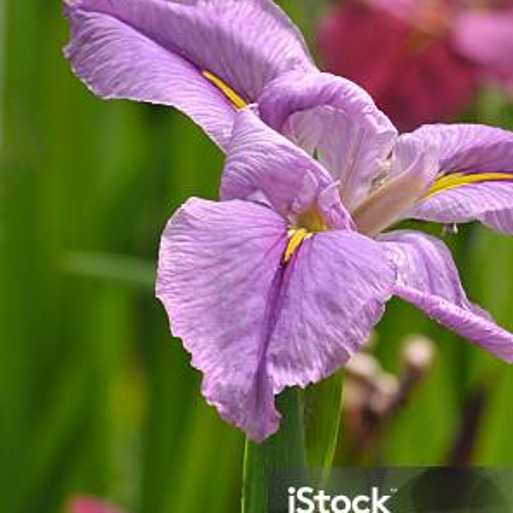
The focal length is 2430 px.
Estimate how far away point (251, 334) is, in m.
0.407
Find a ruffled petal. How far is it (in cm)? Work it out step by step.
Location: (182, 45)
Opposite edges: (71, 31), (313, 63)
Span in the image = sqrt((313 - 71)**2 + (63 - 31)**2) = 244 px
Real span ~ 4.7 cm
Distance from the camera = focal length * real span / span in the image = 2430 * 4.7 / 244 = 46.8 cm
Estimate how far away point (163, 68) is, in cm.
45.7
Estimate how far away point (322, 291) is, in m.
0.416
